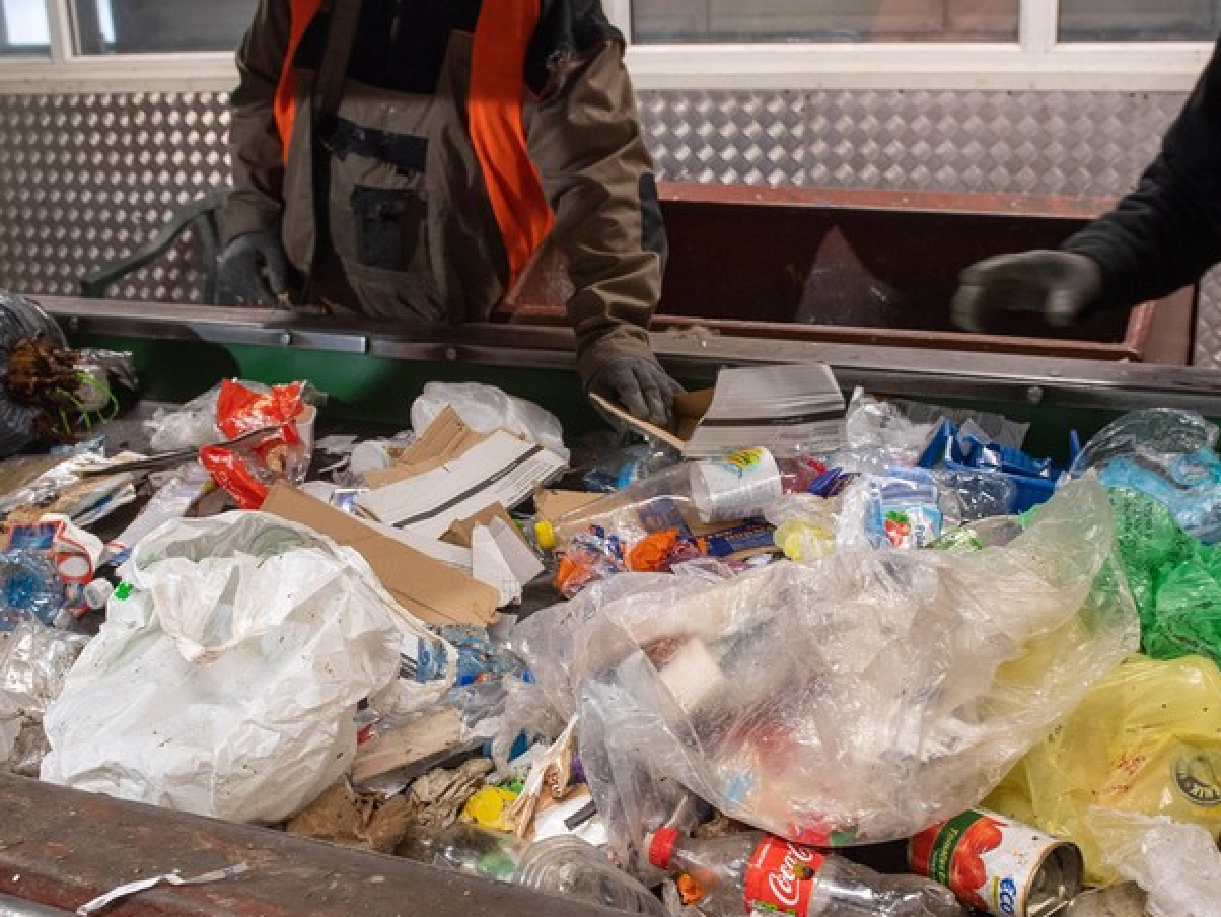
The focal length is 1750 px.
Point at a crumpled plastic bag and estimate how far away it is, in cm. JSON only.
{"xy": [844, 678], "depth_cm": 133.3}
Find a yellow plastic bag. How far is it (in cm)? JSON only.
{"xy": [1153, 753], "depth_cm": 128.7}
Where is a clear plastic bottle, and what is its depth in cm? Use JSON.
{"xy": [818, 893], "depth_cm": 121.3}
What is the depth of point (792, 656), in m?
1.361
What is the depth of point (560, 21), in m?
2.320
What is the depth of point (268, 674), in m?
1.387
